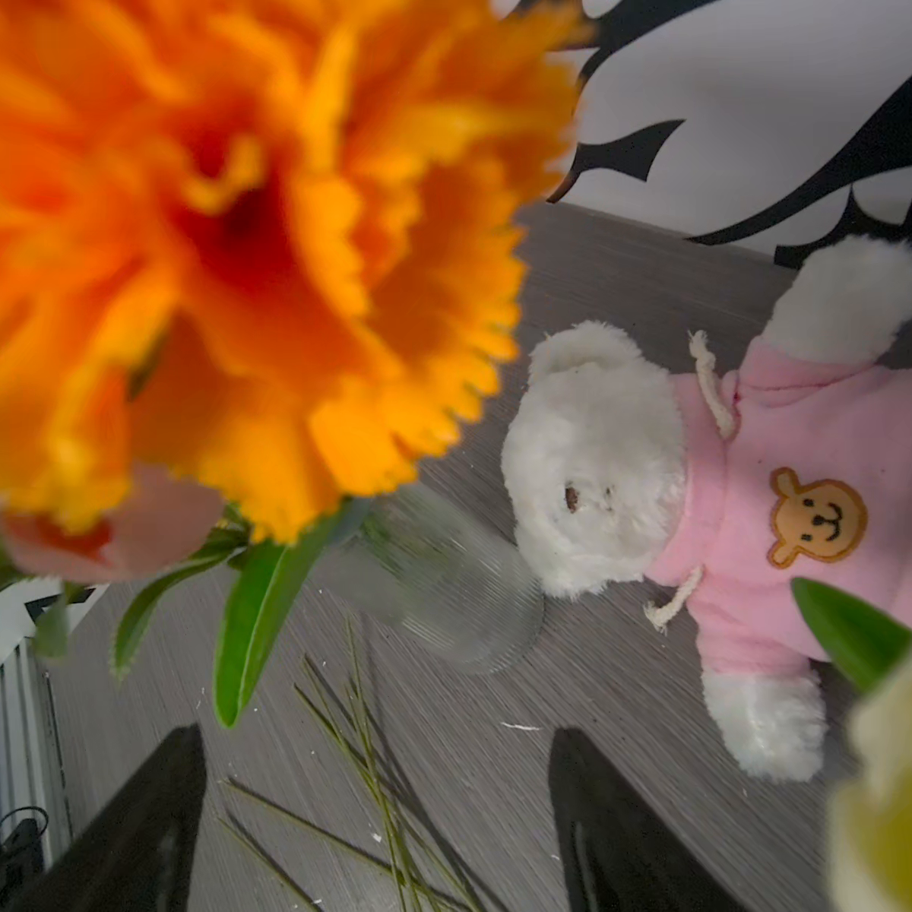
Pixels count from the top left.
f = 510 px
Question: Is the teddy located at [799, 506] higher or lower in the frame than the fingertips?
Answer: Higher.

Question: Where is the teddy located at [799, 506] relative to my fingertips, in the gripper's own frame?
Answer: 0.165 m right, 0.023 m down, 0.120 m forward.

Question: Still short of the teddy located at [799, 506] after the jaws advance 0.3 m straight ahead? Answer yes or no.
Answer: No.

